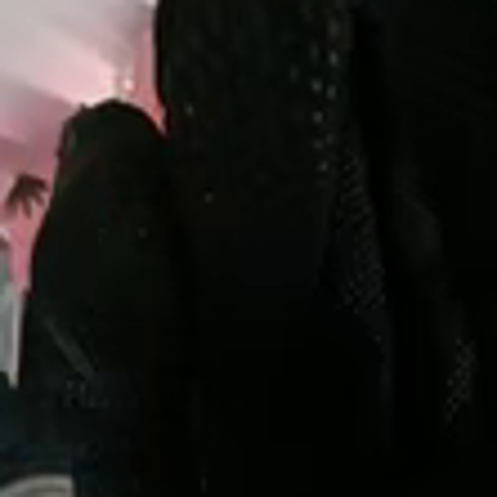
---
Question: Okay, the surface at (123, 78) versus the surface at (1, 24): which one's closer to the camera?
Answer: the surface at (1, 24)

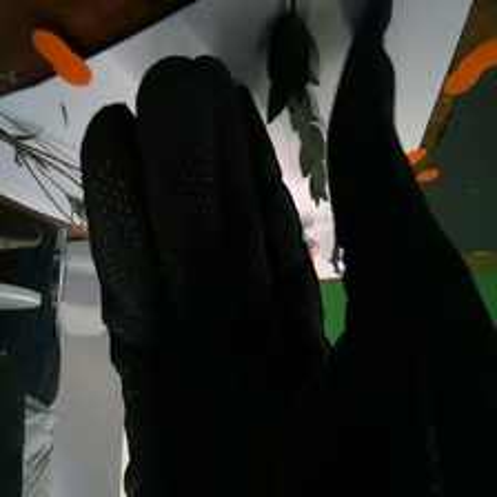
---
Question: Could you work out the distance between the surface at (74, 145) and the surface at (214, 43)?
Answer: 0.110 m

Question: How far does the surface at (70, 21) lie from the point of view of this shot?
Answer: 0.100 m

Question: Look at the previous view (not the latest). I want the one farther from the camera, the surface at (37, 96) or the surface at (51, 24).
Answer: the surface at (37, 96)

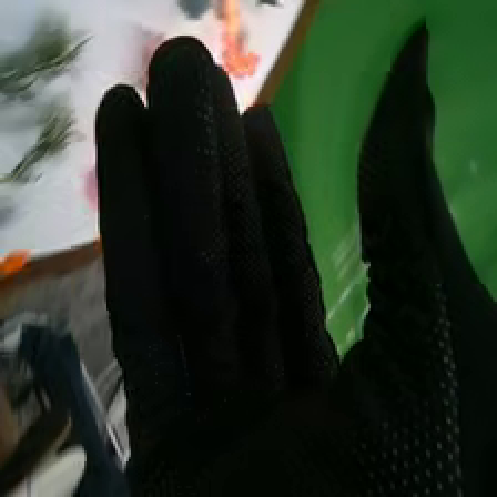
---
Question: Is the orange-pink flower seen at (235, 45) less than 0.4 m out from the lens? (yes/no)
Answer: yes

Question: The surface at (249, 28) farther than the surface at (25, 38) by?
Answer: 0.166 m

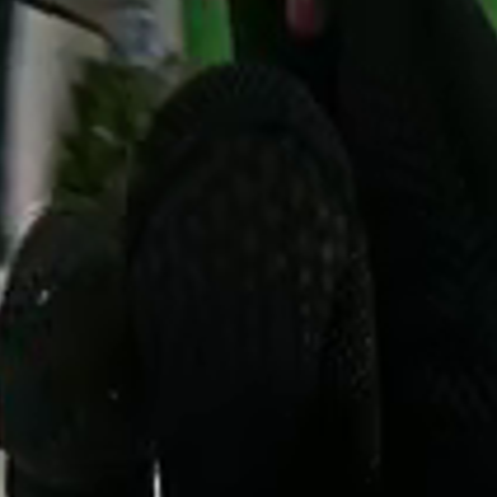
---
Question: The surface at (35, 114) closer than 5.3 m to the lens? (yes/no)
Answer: yes

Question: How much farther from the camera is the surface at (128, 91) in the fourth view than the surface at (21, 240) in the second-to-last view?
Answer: 2.788 m

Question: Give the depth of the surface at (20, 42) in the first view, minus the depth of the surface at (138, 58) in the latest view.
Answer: -2.847 m

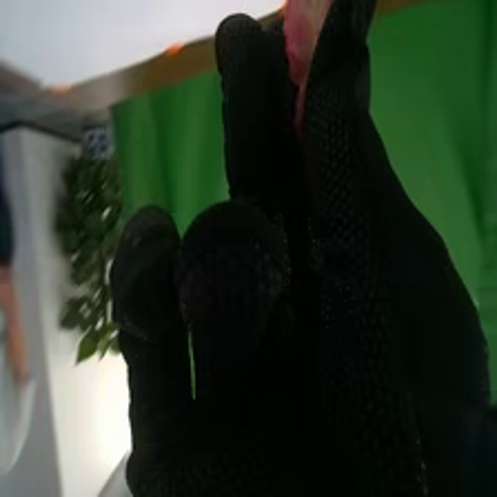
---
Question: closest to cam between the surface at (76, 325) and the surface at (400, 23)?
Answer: the surface at (400, 23)

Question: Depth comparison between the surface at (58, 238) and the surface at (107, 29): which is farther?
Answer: the surface at (58, 238)

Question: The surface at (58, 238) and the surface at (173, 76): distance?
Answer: 2.868 m

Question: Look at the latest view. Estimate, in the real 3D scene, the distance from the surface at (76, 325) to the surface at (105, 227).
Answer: 0.643 m

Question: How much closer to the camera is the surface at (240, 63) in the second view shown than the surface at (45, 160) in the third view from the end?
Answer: 0.097 m

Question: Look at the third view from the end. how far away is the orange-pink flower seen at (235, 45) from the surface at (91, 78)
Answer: 0.176 m

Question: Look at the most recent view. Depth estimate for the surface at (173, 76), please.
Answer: 0.347 m

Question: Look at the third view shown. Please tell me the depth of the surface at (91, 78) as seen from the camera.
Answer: 0.202 m

